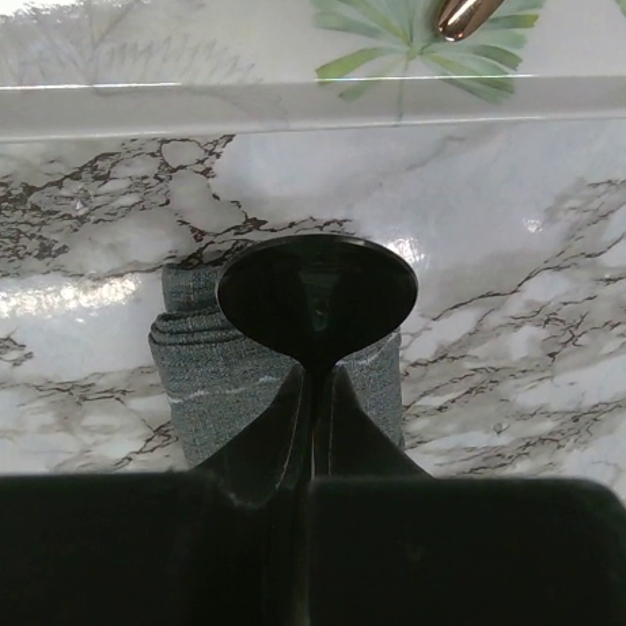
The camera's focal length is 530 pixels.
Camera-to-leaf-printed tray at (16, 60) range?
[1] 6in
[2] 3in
1

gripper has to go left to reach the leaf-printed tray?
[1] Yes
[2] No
1

